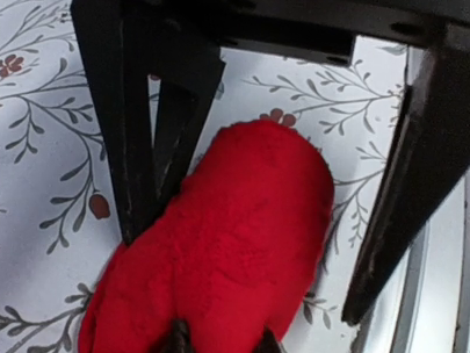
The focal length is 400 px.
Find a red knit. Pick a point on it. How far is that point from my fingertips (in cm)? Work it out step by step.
Where the fingertips would meet: pixel (221, 345), depth: about 9.4 cm
Red knit: pixel (228, 260), depth: about 8.8 cm
Ahead = object depth - fingertip depth = 8.8 - 9.4 = -0.6 cm
Right of the fingertips: about 0.1 cm
Down from the fingertips: about -2.6 cm
Distance = sqrt(ahead^2 + right^2 + down^2) = sqrt((-0.6)^2 + 0.1^2 + (-2.6)^2) = 2.7 cm
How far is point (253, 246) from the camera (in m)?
0.090
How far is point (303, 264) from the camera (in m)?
0.098
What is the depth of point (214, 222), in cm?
9.3
